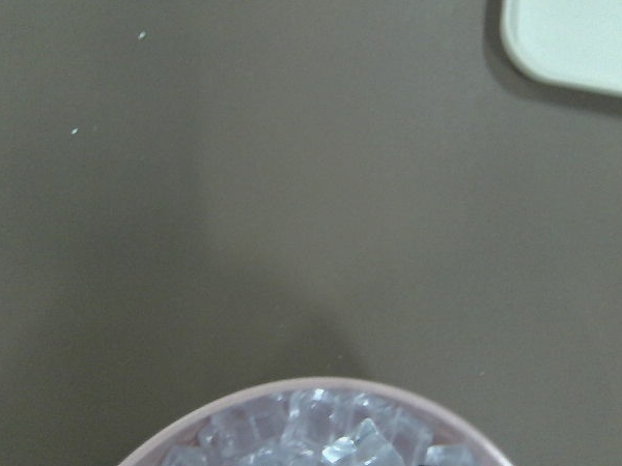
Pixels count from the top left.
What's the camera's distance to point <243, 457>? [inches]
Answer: 8.0
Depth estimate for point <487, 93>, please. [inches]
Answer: 11.8
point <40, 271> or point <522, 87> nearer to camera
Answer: point <40, 271>
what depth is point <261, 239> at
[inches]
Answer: 10.8
